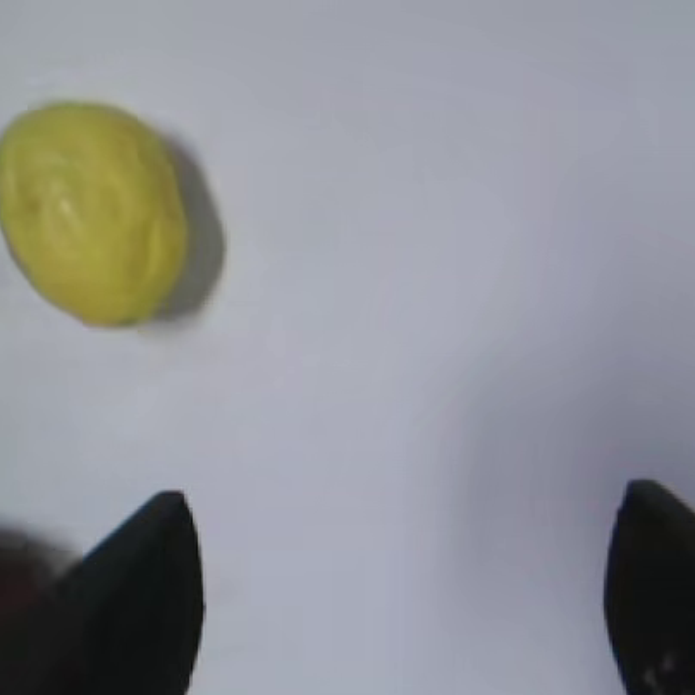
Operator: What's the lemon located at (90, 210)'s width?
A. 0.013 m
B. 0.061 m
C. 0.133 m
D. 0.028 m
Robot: B. 0.061 m
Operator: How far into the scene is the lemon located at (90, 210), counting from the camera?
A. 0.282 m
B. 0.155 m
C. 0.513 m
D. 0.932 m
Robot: A. 0.282 m
